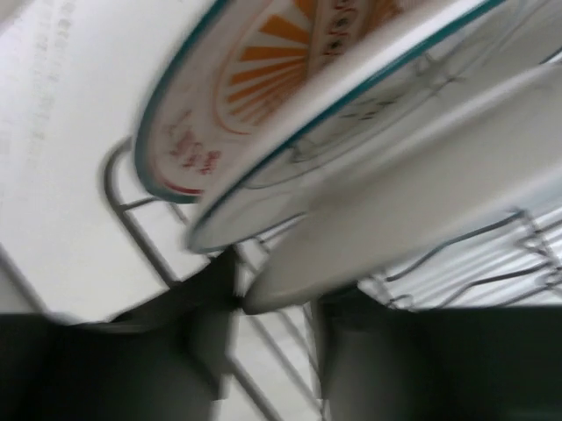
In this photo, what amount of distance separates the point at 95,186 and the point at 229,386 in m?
0.23

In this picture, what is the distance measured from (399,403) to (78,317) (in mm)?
386

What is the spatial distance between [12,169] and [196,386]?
1.130ft

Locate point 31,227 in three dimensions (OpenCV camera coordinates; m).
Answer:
(-0.247, 0.012, 0.332)

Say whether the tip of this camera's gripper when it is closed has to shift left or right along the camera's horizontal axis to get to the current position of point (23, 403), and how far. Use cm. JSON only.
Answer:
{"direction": "left", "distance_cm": 1.8}

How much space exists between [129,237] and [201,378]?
26.3cm

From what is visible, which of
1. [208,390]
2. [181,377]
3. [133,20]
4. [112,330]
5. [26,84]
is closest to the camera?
[112,330]

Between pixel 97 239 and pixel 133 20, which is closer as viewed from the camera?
pixel 133 20

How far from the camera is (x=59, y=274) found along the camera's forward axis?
1.118 ft

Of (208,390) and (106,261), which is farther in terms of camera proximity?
(106,261)

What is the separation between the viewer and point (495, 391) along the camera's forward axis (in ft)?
0.10

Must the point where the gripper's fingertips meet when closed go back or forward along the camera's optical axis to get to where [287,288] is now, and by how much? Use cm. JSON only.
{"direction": "back", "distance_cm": 5.3}

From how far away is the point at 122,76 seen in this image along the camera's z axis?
0.28m

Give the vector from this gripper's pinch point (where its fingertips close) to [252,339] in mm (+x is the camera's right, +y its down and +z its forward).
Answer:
(-23, 101, 172)

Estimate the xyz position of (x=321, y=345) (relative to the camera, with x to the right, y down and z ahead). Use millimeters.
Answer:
(12, 40, 105)

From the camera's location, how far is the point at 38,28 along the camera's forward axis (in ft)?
0.92

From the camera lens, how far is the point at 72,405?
1.49 inches

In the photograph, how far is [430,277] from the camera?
276mm

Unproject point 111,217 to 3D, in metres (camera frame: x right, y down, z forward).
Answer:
(-0.158, 0.002, 0.313)

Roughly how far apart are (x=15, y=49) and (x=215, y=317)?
326 millimetres

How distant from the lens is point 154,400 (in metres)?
0.06

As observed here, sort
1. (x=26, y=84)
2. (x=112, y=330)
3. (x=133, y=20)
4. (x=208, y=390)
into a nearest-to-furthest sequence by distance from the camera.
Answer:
(x=112, y=330) < (x=208, y=390) < (x=133, y=20) < (x=26, y=84)

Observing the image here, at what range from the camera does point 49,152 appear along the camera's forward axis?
0.31m

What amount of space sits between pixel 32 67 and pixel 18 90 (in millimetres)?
27

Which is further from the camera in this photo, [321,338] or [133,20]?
[133,20]

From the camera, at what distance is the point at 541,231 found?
253mm

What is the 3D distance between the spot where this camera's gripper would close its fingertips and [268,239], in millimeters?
140
